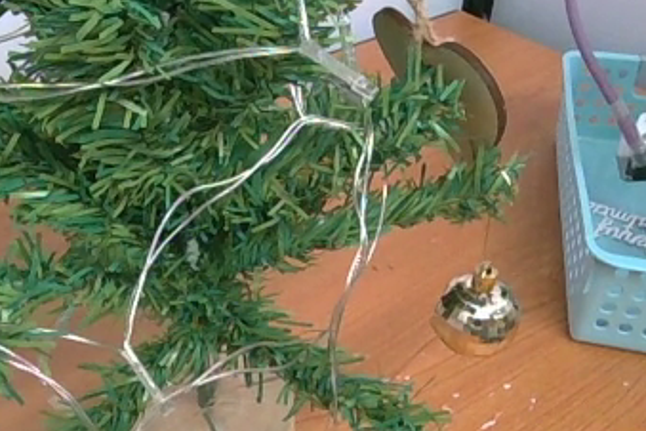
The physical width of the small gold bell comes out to 37 millimetres.
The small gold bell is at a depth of 325 millimetres.
